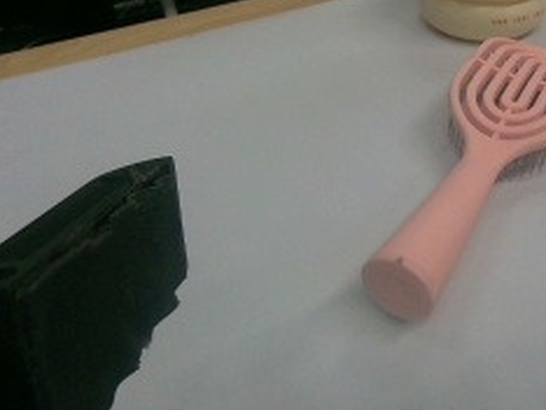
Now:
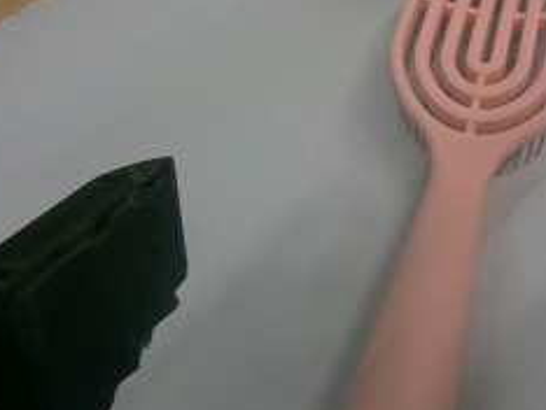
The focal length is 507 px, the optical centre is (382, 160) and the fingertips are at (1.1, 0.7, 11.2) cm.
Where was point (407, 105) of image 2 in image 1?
[455, 115]
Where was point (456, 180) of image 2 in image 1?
[477, 162]
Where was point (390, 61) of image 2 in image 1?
[449, 93]
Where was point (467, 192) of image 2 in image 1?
[484, 166]
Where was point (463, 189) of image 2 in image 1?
[482, 164]
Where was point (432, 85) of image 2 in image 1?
[475, 107]
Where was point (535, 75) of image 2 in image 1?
out of view
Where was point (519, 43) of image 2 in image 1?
[538, 95]
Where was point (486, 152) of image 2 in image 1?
[503, 149]
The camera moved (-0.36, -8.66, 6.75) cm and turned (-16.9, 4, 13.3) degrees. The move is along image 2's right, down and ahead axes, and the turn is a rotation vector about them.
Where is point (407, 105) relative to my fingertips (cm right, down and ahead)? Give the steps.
Same point in image 1: (455, 115)
Lens distortion: small
With the camera's turn undone = (455, 115) rotated by (16.9, -4, -13.3) degrees = (392, -55)
Disparity in y = -55 − 105 = -160 px
Pixels from centre = -55 − 160 = -215 px
Depth = (focal length × move down − pixels from centre × move ahead) / disparity = (507 × (-8.66) − (-215) × 6.75) / (-160) = (-4390.62 − (-1451.25)) / (-160) = -2939.37 / (-160) = 18.4 cm
Right of the camera = (x − centre x) × depth / focal length = (407 − 382) × 18.4 / 507 = 0.9 cm
Down from the camera = (y − centre y) × depth / focal length = (105 − 160) × 18.4 / 507 = -2.0 cm
From the fingertips = (right, down, depth) − fingertips = (0.9, -2.0, 18.4) − (1.1, 0.7, 11.2) = (-0.2, -2.7, 7.2) cm
Between the fingers? no
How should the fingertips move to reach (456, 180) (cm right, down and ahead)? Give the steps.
Same point in image 1: (477, 162)
Lens distortion: small
With the camera's turn undone = (477, 162) rotated by (16.9, -4, -13.3) degrees = (425, -9)
Disparity in y = -9 − 180 = -189 px
Pixels from centre = -9 − 160 = -169 px
Depth = (focal length × move down − pixels from centre × move ahead) / disparity = (507 × (-8.66) − (-169) × 6.75) / (-189) = (-4390.62 − (-1140.75)) / (-189) = -3249.87 / (-189) = 17.2 cm
Right of the camera = (x − centre x) × depth / focal length = (456 − 382) × 17.2 / 507 = 2.5 cm
Down from the camera = (y − centre y) × depth / focal length = (180 − 160) × 17.2 / 507 = 0.7 cm
From the fingertips = (right, down, depth) − fingertips = (2.5, 0.7, 17.2) − (1.1, 0.7, 11.2) = (1.4, 0.0, 6.0) cm
Between the fingers? no
